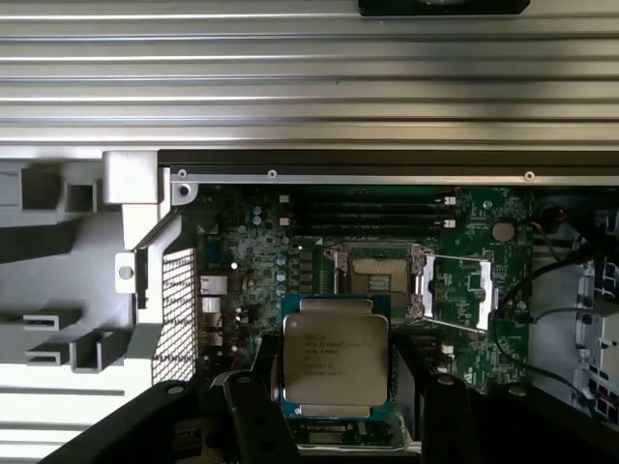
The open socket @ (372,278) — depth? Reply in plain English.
I'd estimate 35.8 cm.
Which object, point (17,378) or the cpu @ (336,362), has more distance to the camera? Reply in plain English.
Point (17,378) sits farther back.
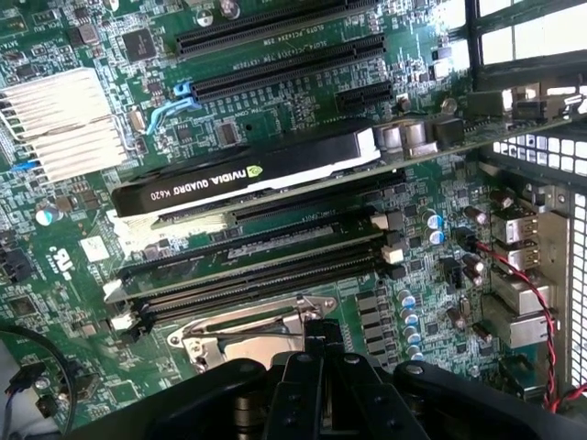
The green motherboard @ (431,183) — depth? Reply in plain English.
I'd estimate 19.3 cm.
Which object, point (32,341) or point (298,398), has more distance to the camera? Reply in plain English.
Point (32,341) sits farther back.
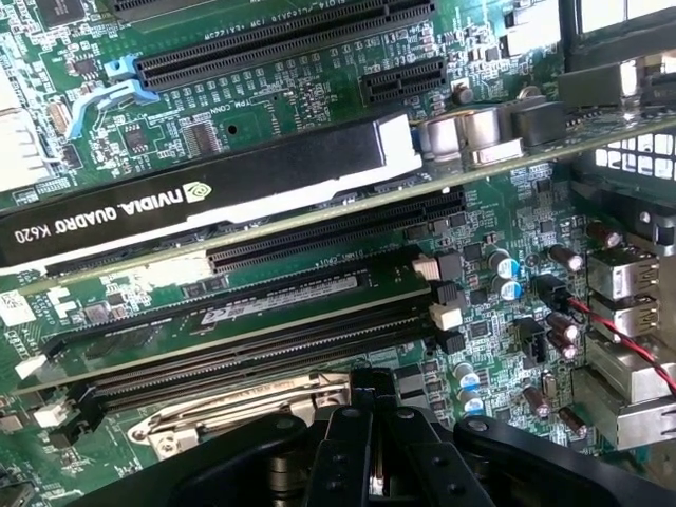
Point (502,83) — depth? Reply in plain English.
I'd estimate 13.8 cm.
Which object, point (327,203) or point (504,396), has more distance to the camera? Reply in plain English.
Point (504,396) sits farther back.
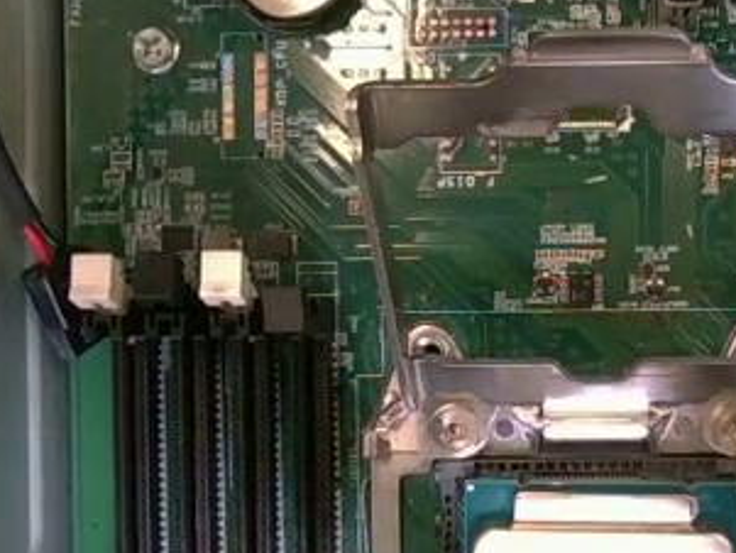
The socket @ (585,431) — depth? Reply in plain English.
I'd estimate 15.3 cm.
